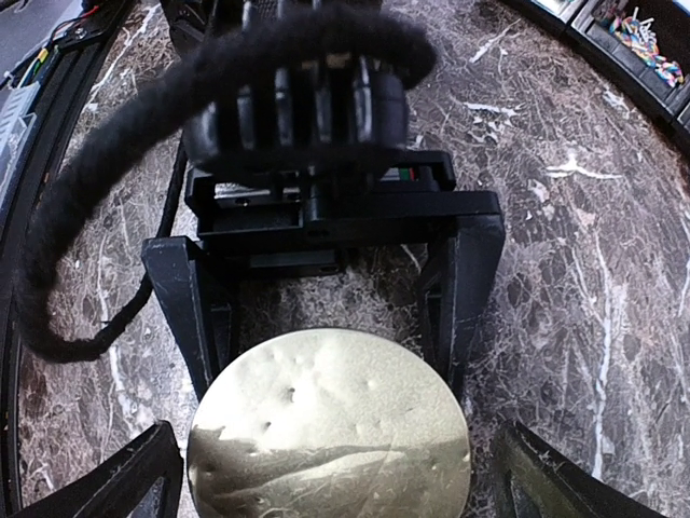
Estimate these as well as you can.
What's the extra depth of the spot at pixel (x=209, y=378) beyond the spot at pixel (x=529, y=490)? Reply in plain English.
That's about 6 centimetres.
From where the camera stands, is the spot at pixel (x=444, y=416) or the spot at pixel (x=270, y=331) closer? Reply in plain English.
The spot at pixel (x=444, y=416).
Depth of the spot at pixel (x=214, y=196) from the viewer? Reply in plain English.
It's about 15 centimetres away.
I'd like to know which is nearer the camera: the spot at pixel (x=303, y=215) or the spot at pixel (x=357, y=424). Reply in plain English.
The closer one is the spot at pixel (x=357, y=424).
Calculate the distance from the spot at pixel (x=529, y=490) to the spot at pixel (x=270, y=331). Reply in plain English.
About 13 centimetres, straight-line.
